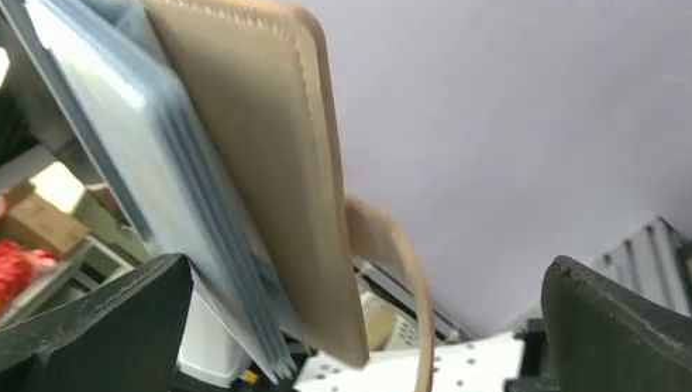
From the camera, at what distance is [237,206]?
0.13 m

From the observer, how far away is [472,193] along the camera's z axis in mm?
715

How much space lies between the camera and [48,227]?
404.7 cm

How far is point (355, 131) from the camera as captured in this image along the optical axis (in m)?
0.71

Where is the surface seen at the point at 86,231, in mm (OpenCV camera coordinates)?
(-1739, 242, 4173)

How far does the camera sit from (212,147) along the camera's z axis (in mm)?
117

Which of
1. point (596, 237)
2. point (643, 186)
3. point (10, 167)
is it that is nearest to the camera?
point (643, 186)

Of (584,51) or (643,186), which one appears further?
(643,186)

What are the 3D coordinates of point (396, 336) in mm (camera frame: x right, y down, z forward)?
(70, 190, 824)

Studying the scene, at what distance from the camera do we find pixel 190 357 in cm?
50.2

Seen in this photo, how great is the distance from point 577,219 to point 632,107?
0.15 metres

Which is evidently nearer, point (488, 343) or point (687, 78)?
point (488, 343)

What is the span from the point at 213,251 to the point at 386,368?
365 mm

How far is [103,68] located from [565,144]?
61.5cm

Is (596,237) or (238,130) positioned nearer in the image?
(238,130)

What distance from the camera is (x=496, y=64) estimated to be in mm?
628

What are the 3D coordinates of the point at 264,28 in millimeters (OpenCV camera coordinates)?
(-12, -25, 90)

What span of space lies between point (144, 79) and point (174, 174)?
0.02 metres

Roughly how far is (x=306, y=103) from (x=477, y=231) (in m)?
0.67

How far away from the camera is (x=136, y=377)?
118 millimetres

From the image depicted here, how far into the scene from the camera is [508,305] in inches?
30.91

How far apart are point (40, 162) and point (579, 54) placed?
459.6cm

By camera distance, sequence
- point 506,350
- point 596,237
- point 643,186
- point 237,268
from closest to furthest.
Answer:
point 237,268 < point 506,350 < point 643,186 < point 596,237
